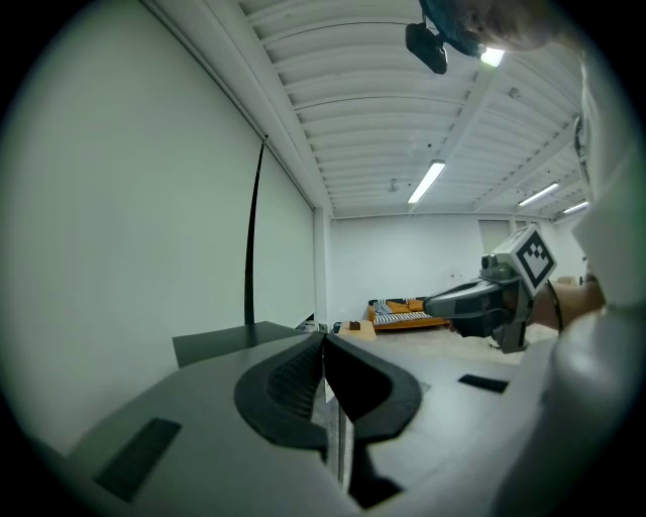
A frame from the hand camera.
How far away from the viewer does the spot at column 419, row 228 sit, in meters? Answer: Around 3.556 meters
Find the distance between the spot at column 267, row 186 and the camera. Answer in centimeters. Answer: Around 137.7 centimeters
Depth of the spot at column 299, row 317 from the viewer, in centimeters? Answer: Around 199.6 centimeters
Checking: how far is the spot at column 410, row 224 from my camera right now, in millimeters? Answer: Around 3619 millimeters
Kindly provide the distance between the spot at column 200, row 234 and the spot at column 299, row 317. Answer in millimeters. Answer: Around 1632 millimeters
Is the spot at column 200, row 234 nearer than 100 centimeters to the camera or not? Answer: Yes
